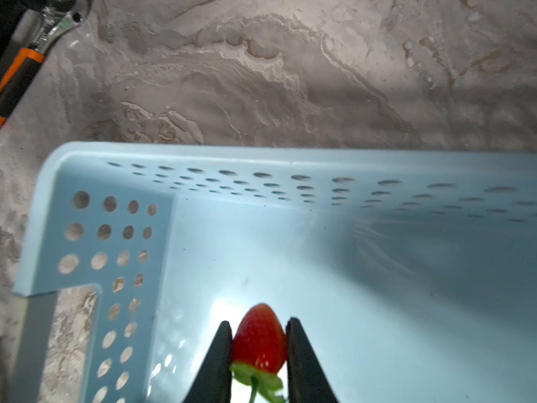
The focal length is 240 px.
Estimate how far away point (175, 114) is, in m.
0.200
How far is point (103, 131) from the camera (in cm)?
22.1
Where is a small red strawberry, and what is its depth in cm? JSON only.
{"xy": [259, 343], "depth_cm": 7.7}
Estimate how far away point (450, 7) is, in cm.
15.1
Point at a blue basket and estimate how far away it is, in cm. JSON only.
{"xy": [438, 263], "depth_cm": 13.4}
